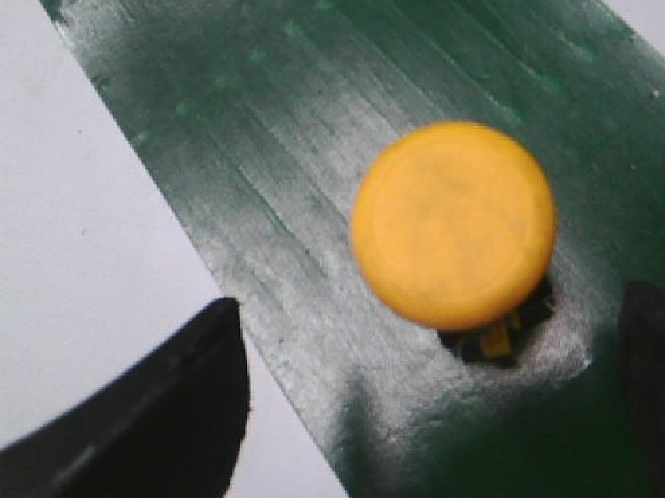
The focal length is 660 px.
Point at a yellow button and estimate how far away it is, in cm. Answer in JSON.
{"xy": [452, 228], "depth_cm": 12.6}
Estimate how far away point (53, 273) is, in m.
0.288
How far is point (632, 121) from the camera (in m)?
0.198
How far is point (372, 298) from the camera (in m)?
0.192
